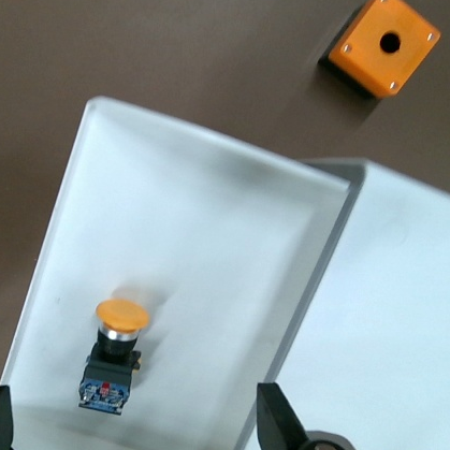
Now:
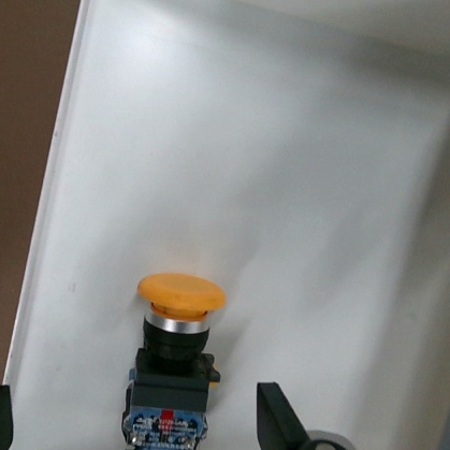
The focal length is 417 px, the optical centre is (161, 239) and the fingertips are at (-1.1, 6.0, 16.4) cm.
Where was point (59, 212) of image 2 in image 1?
[53, 254]
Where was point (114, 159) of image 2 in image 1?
[91, 226]
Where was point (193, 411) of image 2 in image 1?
[122, 385]
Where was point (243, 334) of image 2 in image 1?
[162, 341]
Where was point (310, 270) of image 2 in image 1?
[208, 308]
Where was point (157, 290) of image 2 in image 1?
[106, 313]
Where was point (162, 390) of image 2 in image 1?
[104, 371]
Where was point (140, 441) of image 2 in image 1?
[88, 399]
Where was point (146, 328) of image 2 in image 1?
[99, 333]
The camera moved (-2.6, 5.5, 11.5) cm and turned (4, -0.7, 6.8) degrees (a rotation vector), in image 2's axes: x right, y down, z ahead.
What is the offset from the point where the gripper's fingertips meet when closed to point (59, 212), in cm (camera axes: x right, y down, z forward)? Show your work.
Match in image 1: (53, 254)
Lens distortion: small
With the camera's turn undone = (53, 254) rotated by (-4, 0.7, -6.8) degrees = (62, 296)
Disparity in y = 296 - 212 = 84 px
Pixels from centre = 296 - 239 = 57 px
Depth = (focal length * move down - pixels from centre * move ahead) / disparity = (417 * 5.5 - 57 * 11.5) / 84 = (2293.5 - 655.5) / 84 = 1638 / 84 = 19.5 cm
Right of the camera = (x - centre x) * depth / focal length = (59 - 161) * 19.5 / 417 = -4.8 cm
Down from the camera = (y - centre y) * depth / focal length = (212 - 239) * 19.5 / 417 = -1.3 cm
From the fingertips = (right, down, depth) - fingertips = (-4.8, -1.3, 19.5) - (-1.1, 6.0, 16.4) = (-3.7, -7.3, 3.1) cm
Would closing now pinch that exact spot? no
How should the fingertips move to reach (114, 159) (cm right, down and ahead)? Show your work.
Match in image 1: (91, 226)
Lens distortion: small
With the camera's turn undone = (91, 226) rotated by (-4, 0.7, -6.8) degrees = (97, 263)
Disparity in y = 263 - 159 = 104 px
Pixels from centre = 263 - 239 = 24 px
Depth = (focal length * move down - pixels from centre * move ahead) / disparity = (417 * 5.5 - 24 * 11.5) / 104 = (2293.5 - 276) / 104 = 2017.5 / 104 = 19.4 cm
Right of the camera = (x - centre x) * depth / focal length = (114 - 161) * 19.4 / 417 = -2.2 cm
Down from the camera = (y - centre y) * depth / focal length = (159 - 239) * 19.4 / 417 = -3.7 cm
From the fingertips = (right, down, depth) - fingertips = (-2.2, -3.7, 19.4) - (-1.1, 6.0, 16.4) = (-1.1, -9.7, 3.0) cm
Would closing now pinch that exact spot? no
